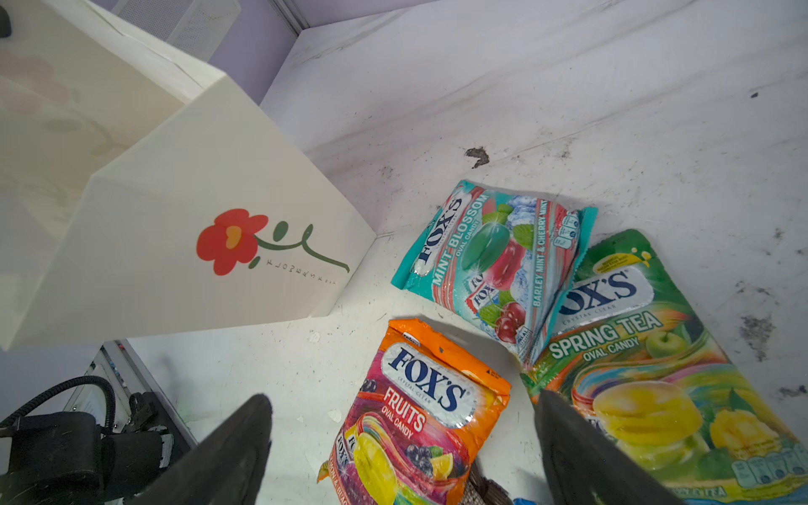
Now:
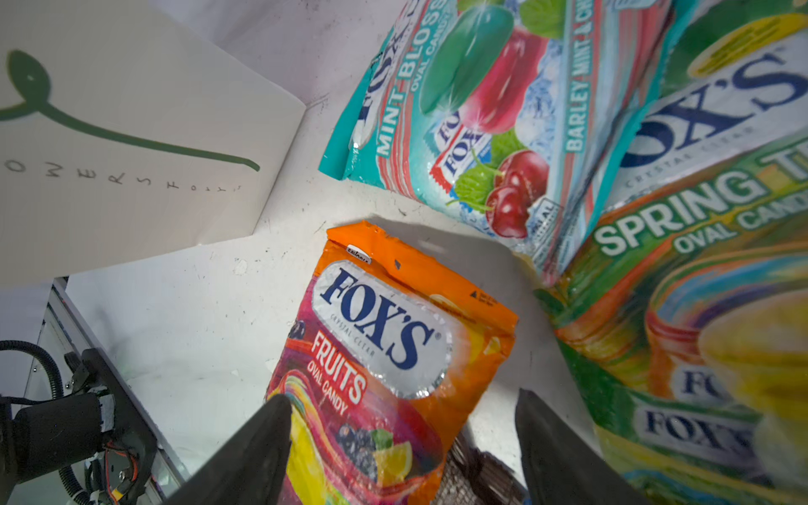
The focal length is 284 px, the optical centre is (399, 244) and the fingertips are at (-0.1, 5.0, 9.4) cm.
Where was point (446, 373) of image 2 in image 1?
[473, 414]
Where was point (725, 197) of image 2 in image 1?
[603, 336]
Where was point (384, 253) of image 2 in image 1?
[430, 341]
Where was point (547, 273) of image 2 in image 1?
[525, 364]
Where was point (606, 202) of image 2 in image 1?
[553, 331]
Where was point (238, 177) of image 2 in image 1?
[338, 280]
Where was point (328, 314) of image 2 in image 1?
[396, 376]
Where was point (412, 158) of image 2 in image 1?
[455, 290]
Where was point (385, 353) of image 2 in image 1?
[437, 401]
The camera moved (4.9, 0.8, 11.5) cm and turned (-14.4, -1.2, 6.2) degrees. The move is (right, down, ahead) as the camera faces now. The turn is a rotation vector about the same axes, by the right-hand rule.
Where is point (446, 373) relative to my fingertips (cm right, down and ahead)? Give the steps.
In image 1: (473, 414)
Lens distortion: small, but non-square pixels can throw off triangulation
Depth ≈ 10.8 cm
Right of the camera ≈ 1.8 cm
Down from the camera ≈ 4.6 cm
From the fingertips = (right, down, depth) - fingertips = (1.8, 4.6, 10.8) - (-0.1, 5.0, 9.4) = (1.9, -0.4, 1.4) cm
Between the fingers? maybe
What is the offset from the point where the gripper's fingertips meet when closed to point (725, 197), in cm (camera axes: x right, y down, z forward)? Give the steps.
In image 1: (603, 336)
Lens distortion: small
Without the rotation = (603, 336) rotated by (14.4, 1.2, -6.2) degrees = (609, 241)
Parallax in x = 609 - 725 = -116 px
Pixels from centre = 609 - 399 = 210 px
Depth = (focal length · move right - pixels from centre · move ahead) / parallax = (284 · 4.9 - 210 · 11.5) / (-116) = (1391.6 - 2415) / (-116) = -1023.4 / (-116) = 8.8 cm
Right of the camera = (x - centre x) · depth / focal length = (725 - 399) · 8.8 / 284 = 10.1 cm
Down from the camera = (y - centre y) · depth / focal length = (197 - 244) · 8.8 / 284 = -1.5 cm
From the fingertips = (right, down, depth) - fingertips = (10.1, -1.5, 8.8) - (-0.1, 5.0, 9.4) = (10.2, -6.5, -0.6) cm
Between the fingers? no
